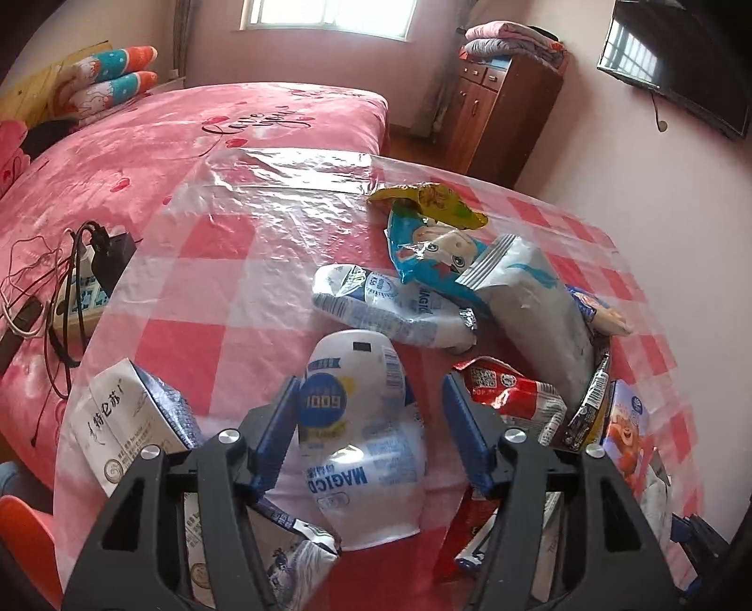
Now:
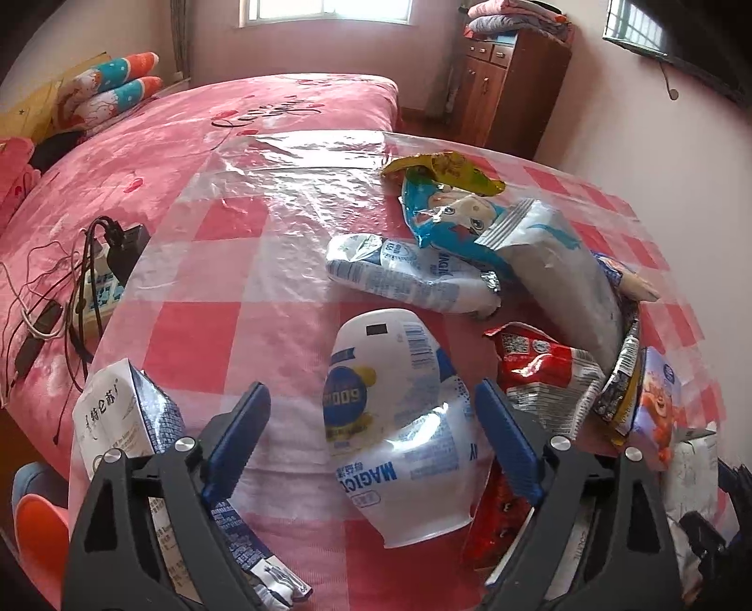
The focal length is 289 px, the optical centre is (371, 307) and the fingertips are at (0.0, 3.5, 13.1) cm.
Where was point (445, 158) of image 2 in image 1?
[431, 190]
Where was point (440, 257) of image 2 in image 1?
[421, 292]
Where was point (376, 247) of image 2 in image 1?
[360, 281]
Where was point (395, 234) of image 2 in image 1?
[378, 265]
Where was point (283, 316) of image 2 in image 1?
[267, 343]
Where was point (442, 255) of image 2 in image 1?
[422, 290]
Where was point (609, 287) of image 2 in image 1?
[583, 323]
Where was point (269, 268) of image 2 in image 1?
[254, 292]
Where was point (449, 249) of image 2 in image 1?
[430, 285]
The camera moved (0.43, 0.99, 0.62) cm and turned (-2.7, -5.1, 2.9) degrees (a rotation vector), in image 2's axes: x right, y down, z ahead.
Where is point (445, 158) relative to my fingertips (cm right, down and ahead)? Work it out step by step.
In image 1: (431, 190)
Lens distortion: too large to triangulate
Depth by eye ≈ 20.3 cm
Right of the camera ≈ 5.9 cm
Down from the camera ≈ -11.9 cm
Offset = (right, down, depth) - fingertips = (5.9, -11.9, 20.3) - (0.0, 3.5, 13.1) = (5.9, -15.4, 7.2) cm
Would the fingertips close on that exact spot? no
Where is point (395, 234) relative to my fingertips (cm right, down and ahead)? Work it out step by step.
In image 1: (378, 265)
Lens distortion: small
With the camera's turn undone = (378, 265) rotated by (2.7, 5.1, -2.9) degrees = (401, 250)
Shift in y = 250 - 234 = 16 px
Pixels from centre = 250 - 307 = -57 px
Depth = (focal length × move down - pixels from centre × move ahead) / shift = (289 × 0.99 - (-57) × 0.62) / 16 = (286.11 - (-35.34)) / 16 = 321.45 / 16 = 20.1 cm
Right of the camera = (x - centre x) × depth / focal length = (395 - 371) × 20.1 / 289 = 1.7 cm
Down from the camera = (y - centre y) × depth / focal length = (234 - 307) × 20.1 / 289 = -5.1 cm
Offset = (right, down, depth) - fingertips = (1.7, -5.1, 20.1) - (0.0, 3.5, 13.1) = (1.7, -8.6, 7.0) cm
Would the fingertips close on that exact spot? no
